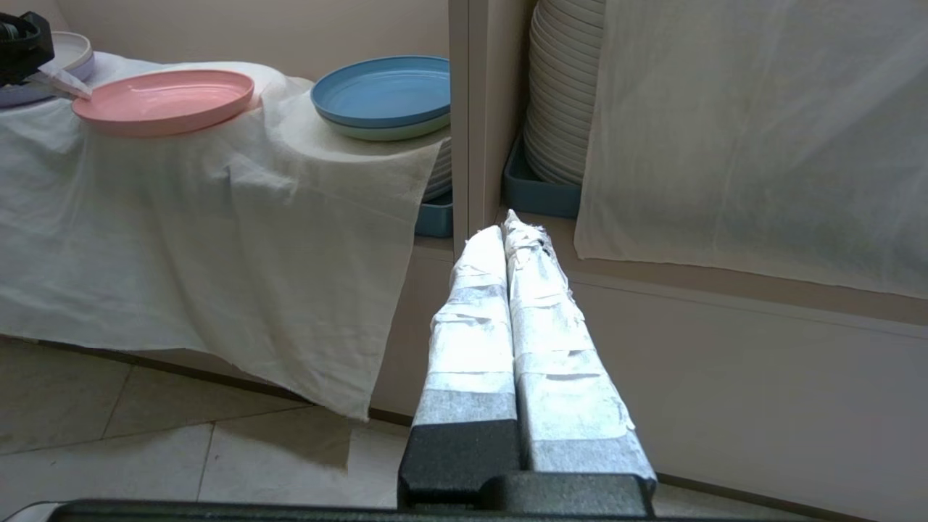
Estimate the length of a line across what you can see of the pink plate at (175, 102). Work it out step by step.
Actual size ≈ 19.6 cm
Edge pixels: (75, 113), (253, 94)
Apparent size = √((253 − 75)² + (113 − 94)²) = 179 px
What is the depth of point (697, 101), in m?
0.41
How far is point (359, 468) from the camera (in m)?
0.72
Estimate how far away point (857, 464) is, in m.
0.54
